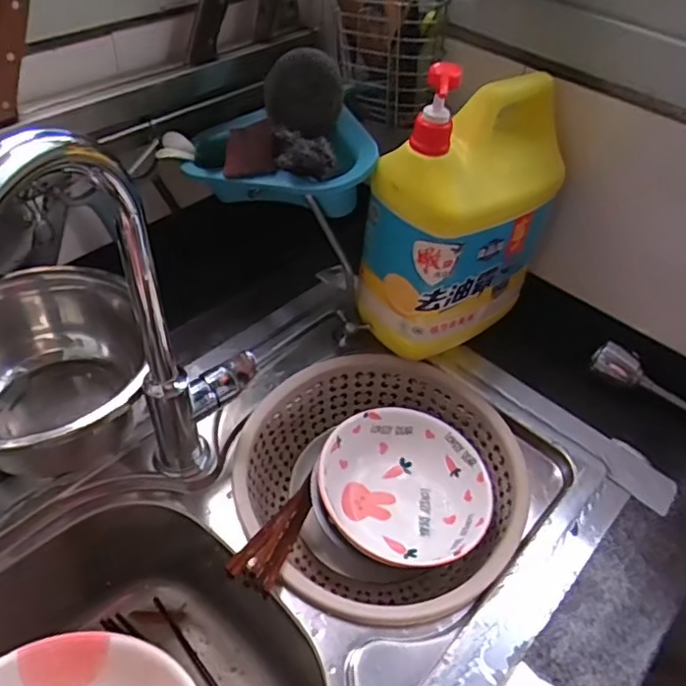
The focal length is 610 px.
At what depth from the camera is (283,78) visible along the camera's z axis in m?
0.620

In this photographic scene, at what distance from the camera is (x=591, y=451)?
66.5cm

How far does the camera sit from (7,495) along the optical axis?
60.7cm

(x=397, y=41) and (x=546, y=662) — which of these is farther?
(x=397, y=41)

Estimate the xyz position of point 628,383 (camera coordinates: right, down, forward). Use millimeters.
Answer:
(335, 48, 711)

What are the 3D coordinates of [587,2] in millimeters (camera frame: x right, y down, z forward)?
(239, -334, 594)

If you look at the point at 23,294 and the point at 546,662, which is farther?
the point at 23,294

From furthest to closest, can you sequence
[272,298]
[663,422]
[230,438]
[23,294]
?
[272,298], [663,422], [230,438], [23,294]

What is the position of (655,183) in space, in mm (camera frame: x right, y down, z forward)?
(381, -195, 741)

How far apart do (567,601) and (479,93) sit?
18.84 inches

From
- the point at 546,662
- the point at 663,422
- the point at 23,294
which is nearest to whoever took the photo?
the point at 546,662

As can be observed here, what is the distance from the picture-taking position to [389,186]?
594mm

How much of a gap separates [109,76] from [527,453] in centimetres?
60.5

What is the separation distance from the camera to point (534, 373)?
0.744 meters

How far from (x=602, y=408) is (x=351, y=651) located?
1.337ft

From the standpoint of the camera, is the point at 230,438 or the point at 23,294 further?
the point at 230,438

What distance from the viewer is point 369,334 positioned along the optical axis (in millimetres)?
746

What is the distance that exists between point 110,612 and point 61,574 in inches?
2.77

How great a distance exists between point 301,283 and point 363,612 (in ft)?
1.440

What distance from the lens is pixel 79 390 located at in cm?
67.4

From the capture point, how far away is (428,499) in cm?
64.5

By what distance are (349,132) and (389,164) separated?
0.074 meters

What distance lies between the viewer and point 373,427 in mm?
656
